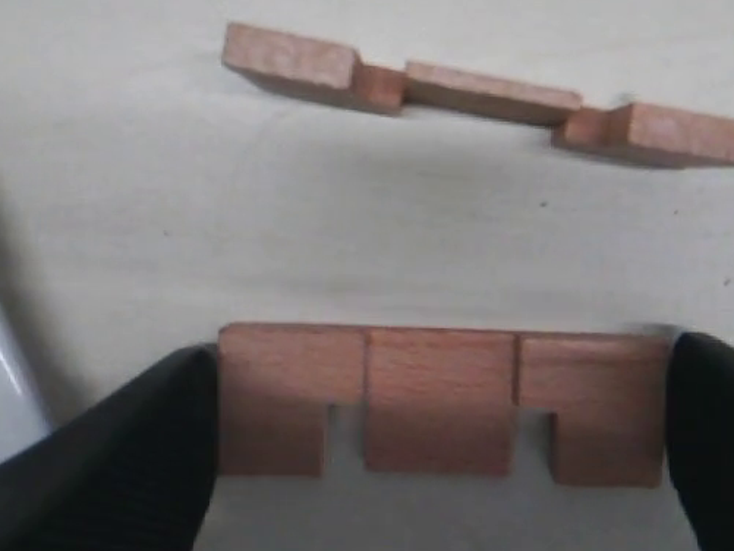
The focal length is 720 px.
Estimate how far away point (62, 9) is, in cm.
12.3
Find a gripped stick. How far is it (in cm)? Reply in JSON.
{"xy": [441, 400], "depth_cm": 11.9}
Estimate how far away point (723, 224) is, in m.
0.126
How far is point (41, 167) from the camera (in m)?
0.124
